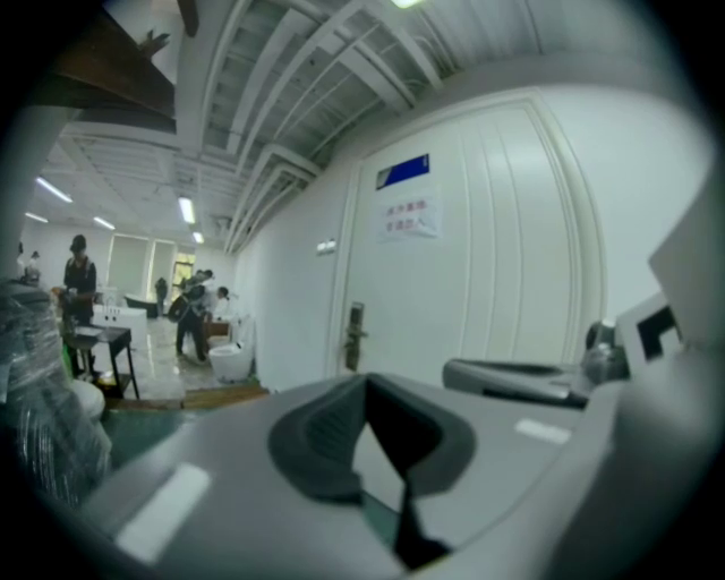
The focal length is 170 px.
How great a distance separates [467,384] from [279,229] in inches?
86.88

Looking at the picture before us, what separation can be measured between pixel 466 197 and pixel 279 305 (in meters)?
1.674

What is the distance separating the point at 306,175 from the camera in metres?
1.316

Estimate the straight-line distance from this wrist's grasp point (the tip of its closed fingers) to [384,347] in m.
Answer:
0.609

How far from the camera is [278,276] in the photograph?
167.4 centimetres

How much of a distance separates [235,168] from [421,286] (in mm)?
1995

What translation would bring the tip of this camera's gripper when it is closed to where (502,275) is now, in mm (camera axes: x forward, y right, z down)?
(318, 402, -96)

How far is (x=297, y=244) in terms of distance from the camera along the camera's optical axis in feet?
4.633

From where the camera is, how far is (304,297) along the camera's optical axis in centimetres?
122.3

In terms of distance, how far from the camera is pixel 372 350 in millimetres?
727

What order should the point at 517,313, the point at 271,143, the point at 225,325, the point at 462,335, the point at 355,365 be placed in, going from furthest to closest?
the point at 225,325
the point at 271,143
the point at 355,365
the point at 462,335
the point at 517,313

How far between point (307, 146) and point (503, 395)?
1.878 meters

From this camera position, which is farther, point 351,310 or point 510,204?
point 351,310

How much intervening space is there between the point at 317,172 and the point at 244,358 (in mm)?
2580

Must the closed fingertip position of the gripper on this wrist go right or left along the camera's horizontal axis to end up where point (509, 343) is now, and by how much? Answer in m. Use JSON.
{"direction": "right", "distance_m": 0.411}

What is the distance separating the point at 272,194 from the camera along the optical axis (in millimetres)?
1797

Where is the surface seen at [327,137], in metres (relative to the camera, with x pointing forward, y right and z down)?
(1.034, -0.281, -1.167)

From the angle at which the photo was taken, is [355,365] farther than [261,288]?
No

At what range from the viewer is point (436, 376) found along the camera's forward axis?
53.1 cm

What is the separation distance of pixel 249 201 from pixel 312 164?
4.175 feet

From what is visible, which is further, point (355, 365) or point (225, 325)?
point (225, 325)

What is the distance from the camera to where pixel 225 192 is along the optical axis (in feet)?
6.509

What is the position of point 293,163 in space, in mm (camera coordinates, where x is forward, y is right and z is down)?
(1158, -582, -1041)

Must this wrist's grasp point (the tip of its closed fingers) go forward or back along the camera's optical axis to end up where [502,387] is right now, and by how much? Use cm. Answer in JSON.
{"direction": "back", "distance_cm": 2.9}

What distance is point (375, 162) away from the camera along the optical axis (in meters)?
0.816

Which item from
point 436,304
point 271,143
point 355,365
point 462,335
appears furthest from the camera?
point 271,143

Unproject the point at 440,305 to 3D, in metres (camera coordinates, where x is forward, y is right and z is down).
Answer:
(0.552, 0.256, 0.052)
